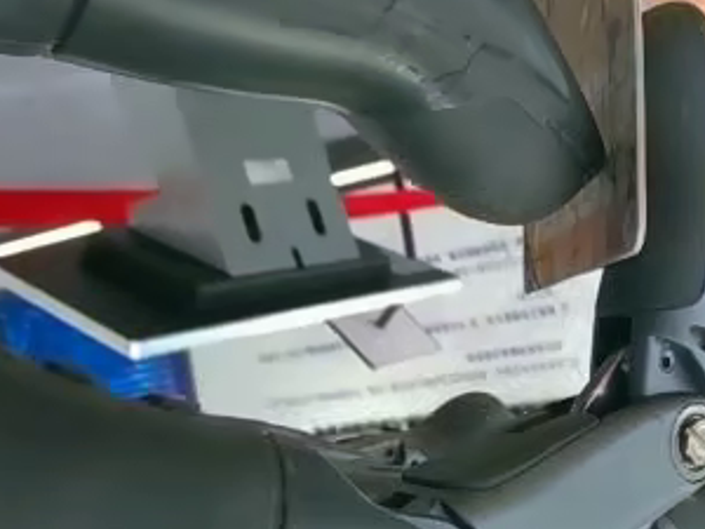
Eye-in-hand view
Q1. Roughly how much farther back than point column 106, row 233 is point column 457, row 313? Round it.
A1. approximately 15 feet

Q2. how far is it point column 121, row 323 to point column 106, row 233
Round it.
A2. approximately 1 foot

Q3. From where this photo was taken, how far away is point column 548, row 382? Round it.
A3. approximately 18 feet

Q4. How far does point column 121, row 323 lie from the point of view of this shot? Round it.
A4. approximately 4 feet

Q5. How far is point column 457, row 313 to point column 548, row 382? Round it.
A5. approximately 2 feet

